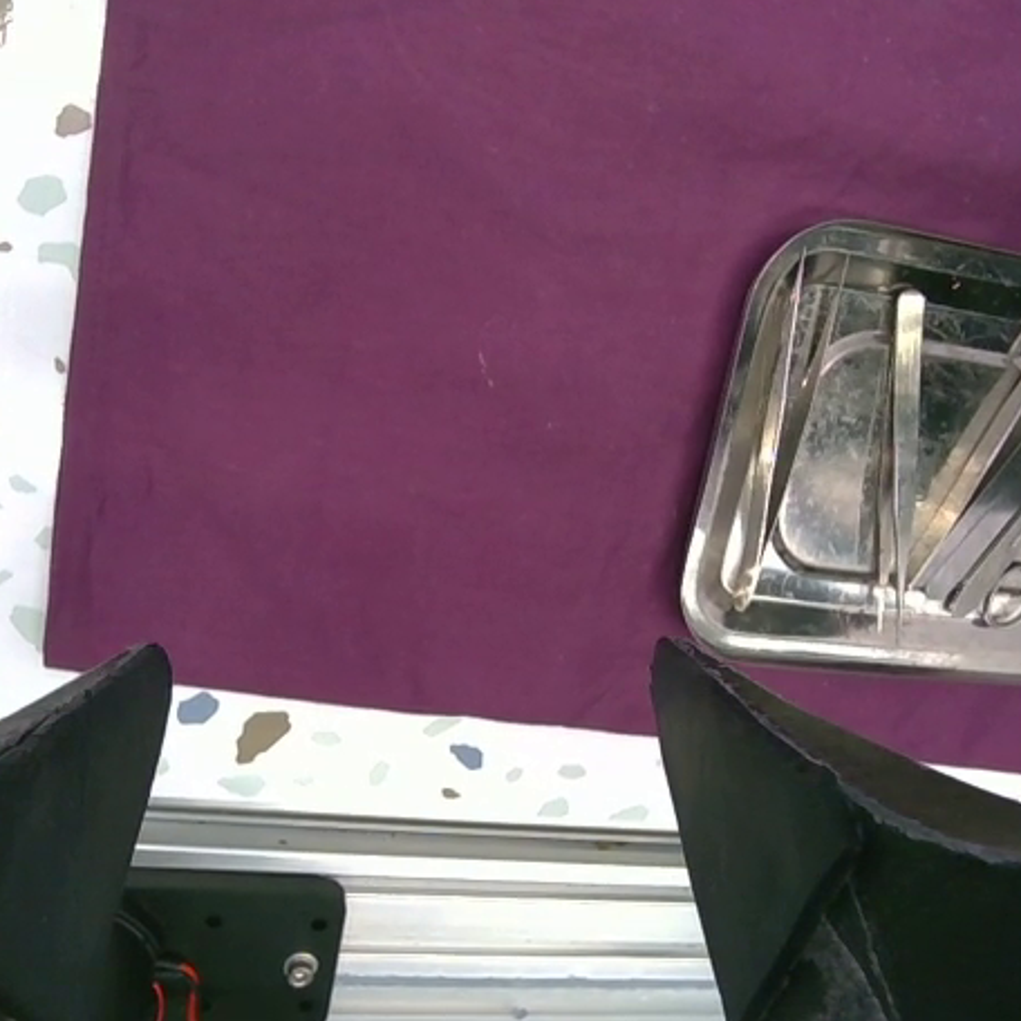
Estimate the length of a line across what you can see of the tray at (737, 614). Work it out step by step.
Real size ≈ 16.8 cm
Edge pixels: (918, 670), (954, 242)
Size in pixels = √((954 − 918)² + (670 − 242)²) = 430 px
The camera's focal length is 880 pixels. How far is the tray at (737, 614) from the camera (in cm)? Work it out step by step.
Depth = focal length × real size ÷ size in pixels = 880 × 16.8 ÷ 430 = 34.4 cm
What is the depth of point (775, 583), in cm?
33.6
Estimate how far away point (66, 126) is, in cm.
25.6
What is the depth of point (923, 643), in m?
0.35
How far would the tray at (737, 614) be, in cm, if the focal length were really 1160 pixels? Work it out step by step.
Depth = focal length × real size ÷ size in pixels = 1160 × 16.8 ÷ 430 = 45.3 cm
